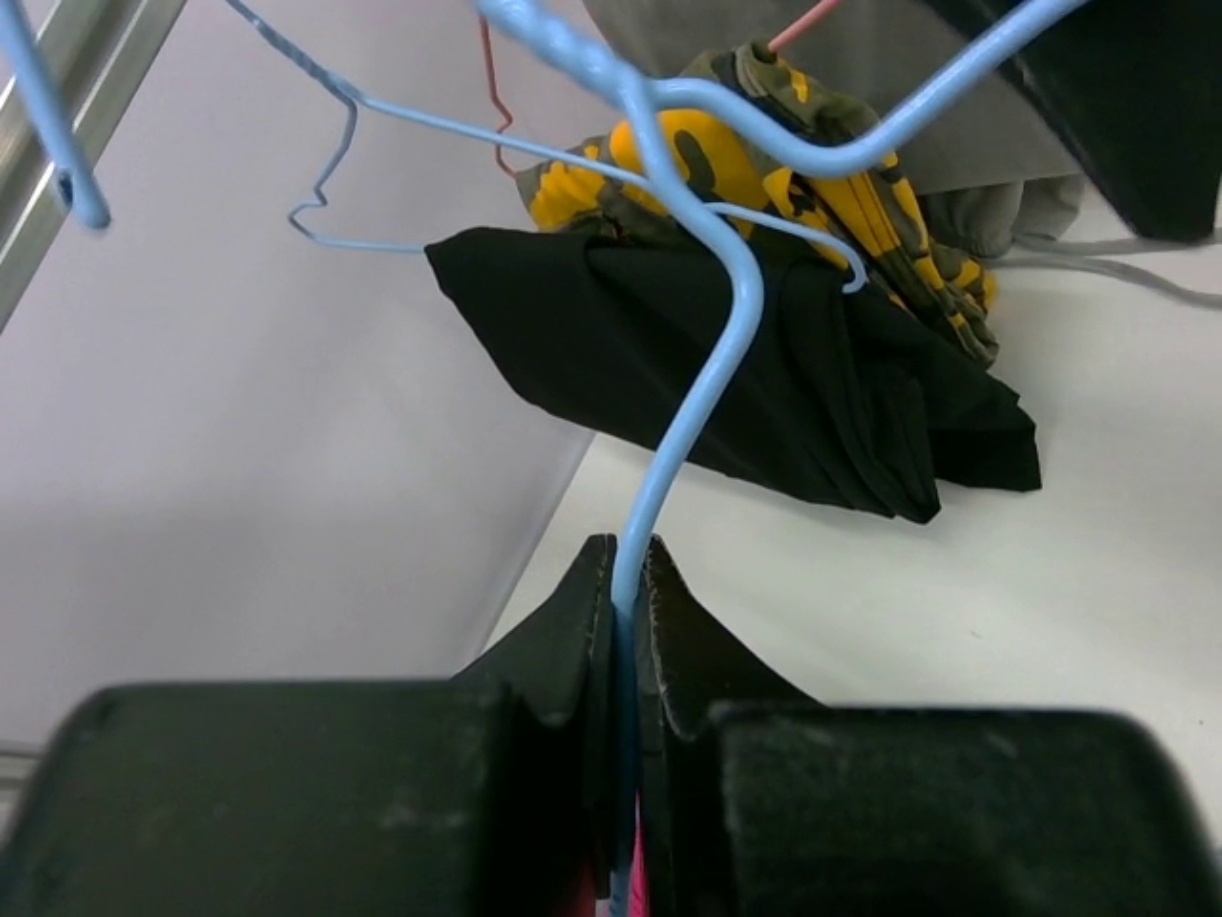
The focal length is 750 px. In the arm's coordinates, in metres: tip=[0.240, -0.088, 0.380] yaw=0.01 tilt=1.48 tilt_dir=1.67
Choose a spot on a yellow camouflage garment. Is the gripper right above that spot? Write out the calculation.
Yellow camouflage garment: at (936, 281)
Where the gripper would land: (1130, 786)
Error right in the picture ≈ 0.019 m, ignoring height (the point only appears left of the landing spot because of the viewpoint)
Error up in the picture ≈ 0.222 m
Picture right, in the arm's axes = (cos(yaw), sin(yaw)) = (cos(0.01), sin(0.01)) = (1.000, 0.010)
Picture up, in the arm's axes = (-sin(yaw), cos(yaw)) = (-0.010, 1.000)
Move = error right × picture right + error up × picture up = 0.019 × (1.000, 0.010) + 0.222 × (-0.010, 1.000) = (0.017, 0.222) m
Target = tip + move = (0.240, -0.088) + (0.017, 0.222) = (0.257, 0.134) m
Distance to move = √(0.017² + 0.222²) = 0.223 m
Lined up (within 0.02 m)? 0.223 ≥ 0.02, so no
